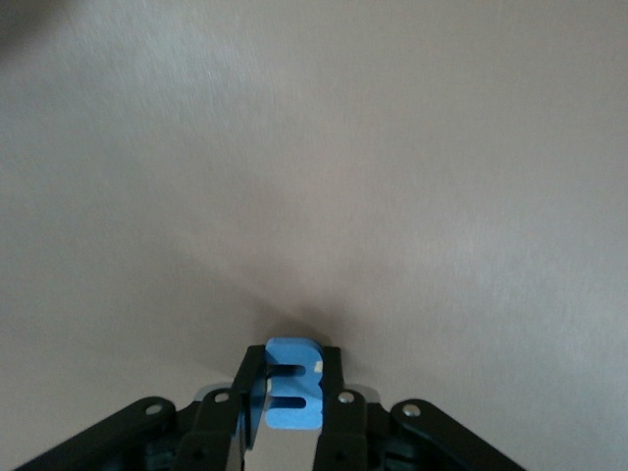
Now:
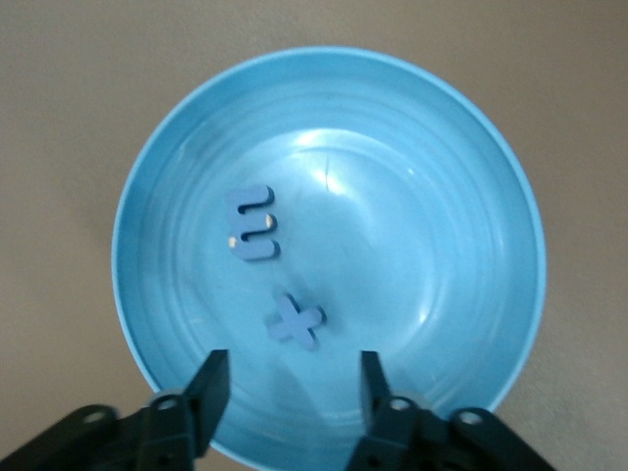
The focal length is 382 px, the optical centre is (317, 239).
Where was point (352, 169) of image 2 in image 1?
out of view
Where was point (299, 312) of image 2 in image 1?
out of view
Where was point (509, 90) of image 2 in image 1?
out of view
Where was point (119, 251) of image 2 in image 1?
out of view
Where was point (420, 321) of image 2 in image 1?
out of view
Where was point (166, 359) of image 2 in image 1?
out of view
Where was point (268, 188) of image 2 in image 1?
out of view
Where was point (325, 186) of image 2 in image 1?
out of view
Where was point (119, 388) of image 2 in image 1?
out of view
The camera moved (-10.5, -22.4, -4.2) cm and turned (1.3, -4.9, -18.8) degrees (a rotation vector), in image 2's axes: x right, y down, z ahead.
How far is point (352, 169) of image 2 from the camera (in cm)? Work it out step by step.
Match in image 1: out of view, so can't triangulate
Depth by eye ≈ 18.7 cm
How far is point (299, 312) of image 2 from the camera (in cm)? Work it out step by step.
Match in image 1: out of view, so can't triangulate
Depth by eye ≈ 19.2 cm
